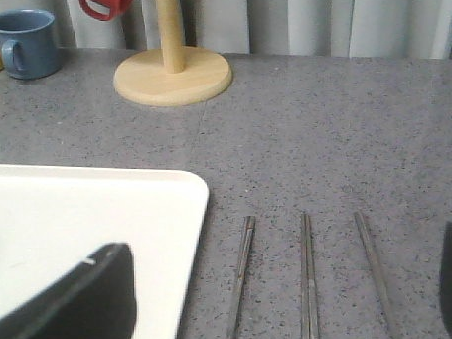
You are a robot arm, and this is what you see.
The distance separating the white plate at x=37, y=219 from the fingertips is 0.37 metres.
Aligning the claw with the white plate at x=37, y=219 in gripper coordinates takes 0.21 metres to the left and 0.14 metres down.
